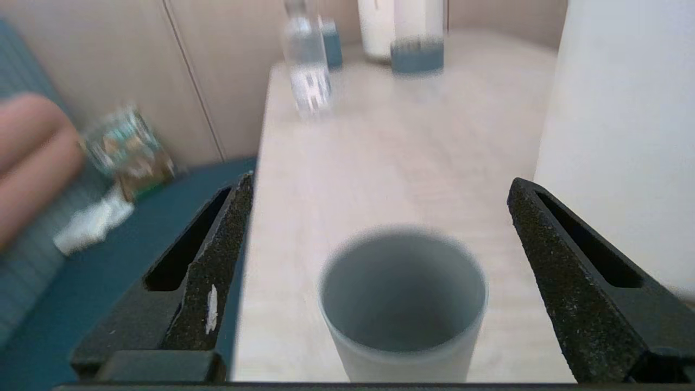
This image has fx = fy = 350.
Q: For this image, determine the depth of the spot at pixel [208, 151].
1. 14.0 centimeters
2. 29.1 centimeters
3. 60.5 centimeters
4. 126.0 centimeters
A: 4
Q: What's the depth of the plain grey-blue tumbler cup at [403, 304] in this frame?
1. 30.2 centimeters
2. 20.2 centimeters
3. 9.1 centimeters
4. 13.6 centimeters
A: 2
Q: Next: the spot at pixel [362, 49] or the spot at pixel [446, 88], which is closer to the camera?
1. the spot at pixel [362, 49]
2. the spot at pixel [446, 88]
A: 2
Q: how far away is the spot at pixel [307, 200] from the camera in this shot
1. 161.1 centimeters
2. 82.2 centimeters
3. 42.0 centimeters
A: 3
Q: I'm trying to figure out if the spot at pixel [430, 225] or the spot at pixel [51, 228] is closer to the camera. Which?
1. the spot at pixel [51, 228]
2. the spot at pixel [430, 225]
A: 2
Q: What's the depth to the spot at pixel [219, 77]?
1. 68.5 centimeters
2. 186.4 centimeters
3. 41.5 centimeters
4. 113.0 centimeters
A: 4
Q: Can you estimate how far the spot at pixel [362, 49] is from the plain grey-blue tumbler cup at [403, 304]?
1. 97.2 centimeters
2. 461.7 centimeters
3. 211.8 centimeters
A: 1
